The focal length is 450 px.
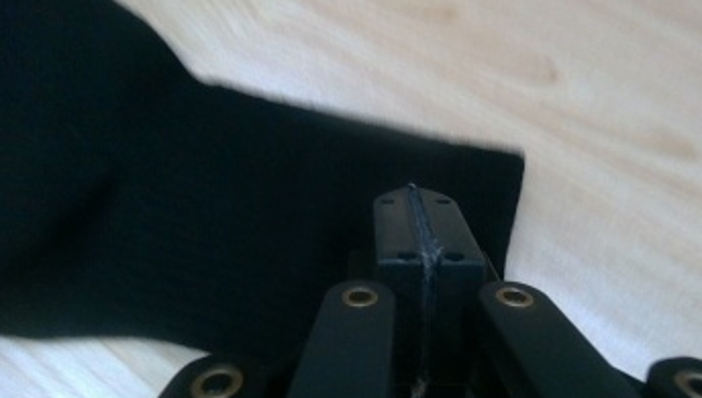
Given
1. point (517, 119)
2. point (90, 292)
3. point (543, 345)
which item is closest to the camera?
point (543, 345)

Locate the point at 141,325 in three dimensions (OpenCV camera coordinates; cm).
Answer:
(-4.6, 2.8, 9.8)

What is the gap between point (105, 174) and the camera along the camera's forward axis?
0.104m

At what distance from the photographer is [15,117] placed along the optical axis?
0.427 feet

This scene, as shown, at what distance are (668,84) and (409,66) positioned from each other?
0.091 metres

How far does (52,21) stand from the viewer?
14.4 cm

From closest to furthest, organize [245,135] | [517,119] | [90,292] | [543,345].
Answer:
[543,345]
[90,292]
[245,135]
[517,119]

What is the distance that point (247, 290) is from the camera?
94mm

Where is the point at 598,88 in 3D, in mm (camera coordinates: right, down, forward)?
(85, -38, 149)

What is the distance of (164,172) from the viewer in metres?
0.107

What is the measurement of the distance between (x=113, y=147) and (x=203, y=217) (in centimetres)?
3.1

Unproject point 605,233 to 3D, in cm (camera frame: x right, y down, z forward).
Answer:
(7.4, 1.0, 12.6)

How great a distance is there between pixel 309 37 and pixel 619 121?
0.107 m

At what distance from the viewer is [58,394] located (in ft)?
0.341

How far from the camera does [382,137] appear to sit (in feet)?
0.412

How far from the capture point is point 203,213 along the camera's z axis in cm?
10.1

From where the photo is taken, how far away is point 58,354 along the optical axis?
0.108 meters

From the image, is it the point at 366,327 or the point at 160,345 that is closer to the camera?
the point at 366,327

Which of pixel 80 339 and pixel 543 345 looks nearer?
pixel 543 345

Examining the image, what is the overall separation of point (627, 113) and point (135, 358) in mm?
164

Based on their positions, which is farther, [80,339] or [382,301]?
[80,339]

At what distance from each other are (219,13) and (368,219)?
0.098 metres

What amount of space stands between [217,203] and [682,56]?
16.9 cm
